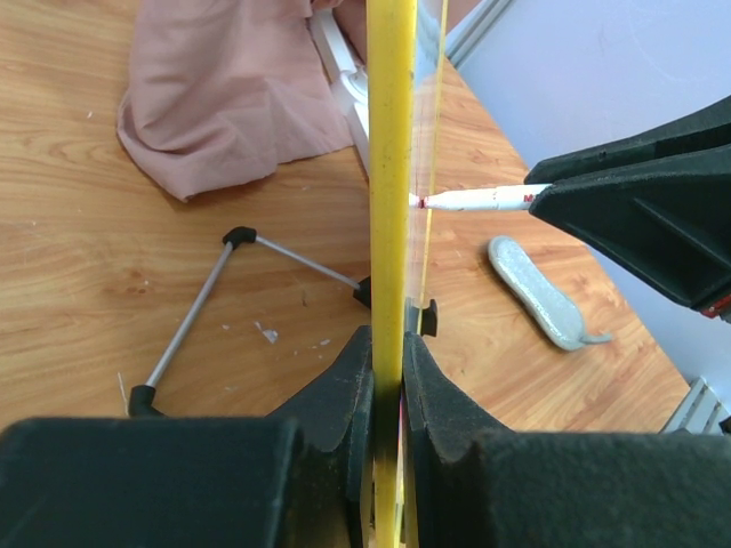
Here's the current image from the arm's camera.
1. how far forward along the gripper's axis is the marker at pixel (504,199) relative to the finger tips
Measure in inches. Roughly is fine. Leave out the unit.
3
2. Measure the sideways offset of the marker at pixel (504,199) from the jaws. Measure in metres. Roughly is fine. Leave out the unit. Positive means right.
0.04
